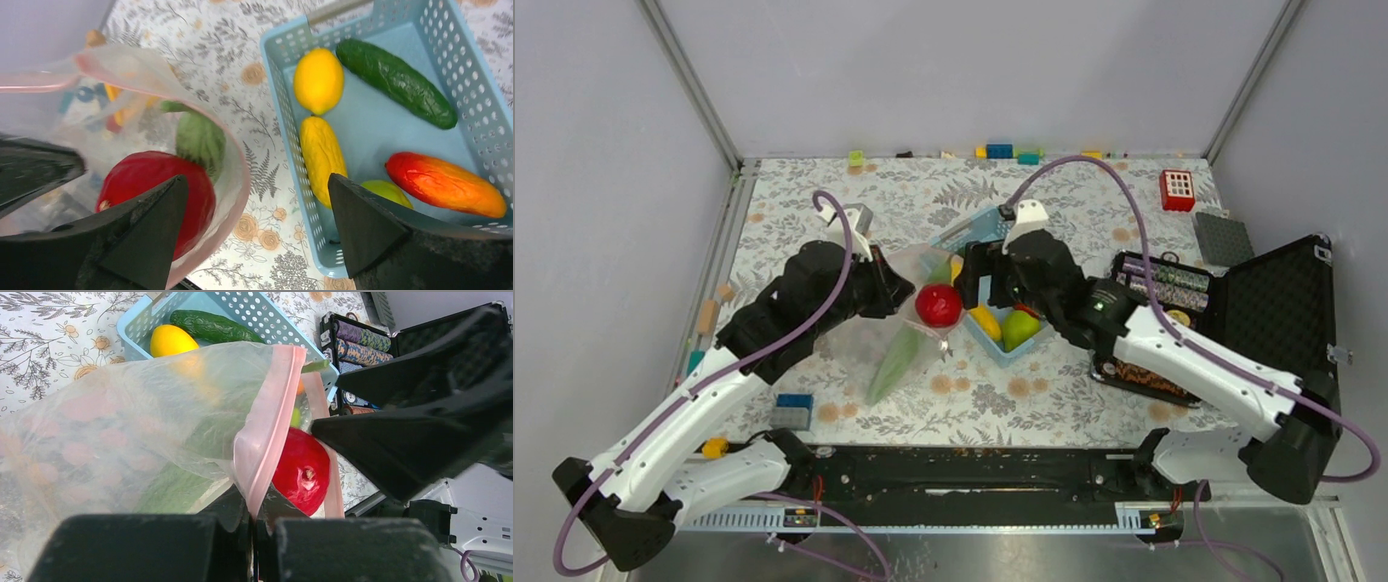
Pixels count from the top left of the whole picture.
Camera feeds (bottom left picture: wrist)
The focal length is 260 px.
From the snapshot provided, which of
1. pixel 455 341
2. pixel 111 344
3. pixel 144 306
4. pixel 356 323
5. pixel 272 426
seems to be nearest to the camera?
pixel 272 426

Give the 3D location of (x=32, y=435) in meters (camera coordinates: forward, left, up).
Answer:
(0.300, 0.263, 0.004)

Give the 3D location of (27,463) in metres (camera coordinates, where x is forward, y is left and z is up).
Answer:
(0.295, 0.264, -0.026)

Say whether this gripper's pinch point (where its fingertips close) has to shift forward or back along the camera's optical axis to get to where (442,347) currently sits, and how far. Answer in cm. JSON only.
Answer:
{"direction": "forward", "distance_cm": 4.8}

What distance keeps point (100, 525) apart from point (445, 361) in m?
0.245

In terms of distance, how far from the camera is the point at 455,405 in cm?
13.2

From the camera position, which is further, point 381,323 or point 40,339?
point 381,323

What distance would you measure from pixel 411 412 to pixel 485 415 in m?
0.032

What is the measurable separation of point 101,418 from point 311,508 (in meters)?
0.273

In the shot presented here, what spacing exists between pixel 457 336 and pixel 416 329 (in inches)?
20.48

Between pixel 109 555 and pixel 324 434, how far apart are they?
166 mm

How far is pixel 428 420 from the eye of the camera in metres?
0.138

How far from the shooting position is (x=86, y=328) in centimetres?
35.0

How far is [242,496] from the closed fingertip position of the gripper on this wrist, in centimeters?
5.1

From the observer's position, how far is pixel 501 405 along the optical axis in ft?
0.386

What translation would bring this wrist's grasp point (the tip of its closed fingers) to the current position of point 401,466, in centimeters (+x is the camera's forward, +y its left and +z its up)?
(1.3, -9.3, 0.2)

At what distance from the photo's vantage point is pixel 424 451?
5.86 inches

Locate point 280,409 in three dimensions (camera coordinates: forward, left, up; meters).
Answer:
(0.112, -0.010, 0.013)

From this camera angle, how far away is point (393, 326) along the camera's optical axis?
0.711m

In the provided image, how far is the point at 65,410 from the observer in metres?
0.313

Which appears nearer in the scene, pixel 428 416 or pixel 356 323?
pixel 428 416

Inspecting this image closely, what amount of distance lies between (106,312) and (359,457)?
1.282 feet

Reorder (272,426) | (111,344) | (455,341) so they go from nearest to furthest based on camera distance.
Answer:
1. (272,426)
2. (455,341)
3. (111,344)

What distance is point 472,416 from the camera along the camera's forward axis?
0.126m

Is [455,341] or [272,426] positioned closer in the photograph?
[272,426]

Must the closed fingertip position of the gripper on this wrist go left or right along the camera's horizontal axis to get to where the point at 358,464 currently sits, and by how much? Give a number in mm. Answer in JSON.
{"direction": "right", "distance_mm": 72}

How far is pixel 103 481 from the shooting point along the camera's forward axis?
0.993ft
